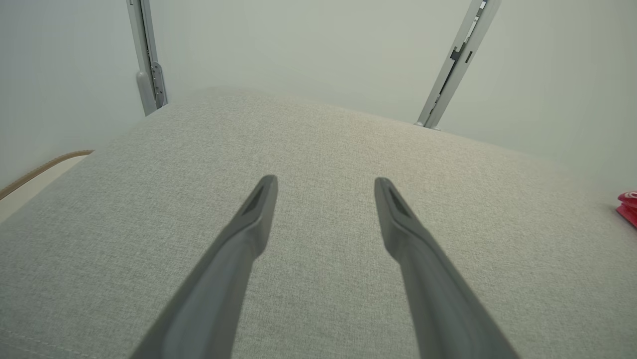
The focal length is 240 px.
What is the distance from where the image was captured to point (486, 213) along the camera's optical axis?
12.21 inches

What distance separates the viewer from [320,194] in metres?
0.285

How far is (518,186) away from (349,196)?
0.974ft

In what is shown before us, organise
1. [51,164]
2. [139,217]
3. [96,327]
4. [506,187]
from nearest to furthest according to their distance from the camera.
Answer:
[96,327] < [139,217] < [506,187] < [51,164]

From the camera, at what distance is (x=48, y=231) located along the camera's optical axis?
204mm

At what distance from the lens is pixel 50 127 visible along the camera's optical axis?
0.503 meters

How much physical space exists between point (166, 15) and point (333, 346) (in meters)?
1.015

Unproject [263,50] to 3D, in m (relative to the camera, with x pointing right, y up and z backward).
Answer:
(-0.183, 0.408, -0.813)

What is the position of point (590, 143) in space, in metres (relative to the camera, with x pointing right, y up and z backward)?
(0.990, 0.101, -0.832)

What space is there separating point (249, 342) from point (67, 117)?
69.6 cm

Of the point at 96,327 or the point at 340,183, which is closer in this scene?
the point at 96,327

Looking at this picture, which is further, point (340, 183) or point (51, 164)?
point (51, 164)

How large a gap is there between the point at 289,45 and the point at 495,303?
0.829 metres

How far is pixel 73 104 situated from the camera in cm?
55.2

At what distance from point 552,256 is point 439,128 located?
69.4 centimetres

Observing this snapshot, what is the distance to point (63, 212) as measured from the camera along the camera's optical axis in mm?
220

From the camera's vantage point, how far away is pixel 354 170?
0.331 m

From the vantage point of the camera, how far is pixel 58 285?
0.578 ft

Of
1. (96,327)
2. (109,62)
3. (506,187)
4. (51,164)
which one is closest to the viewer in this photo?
(96,327)

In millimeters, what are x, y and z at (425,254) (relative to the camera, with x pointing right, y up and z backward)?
(31, -24, -70)

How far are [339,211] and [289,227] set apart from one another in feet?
0.195

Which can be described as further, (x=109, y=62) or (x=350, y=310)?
(x=109, y=62)

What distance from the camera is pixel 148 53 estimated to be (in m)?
0.852
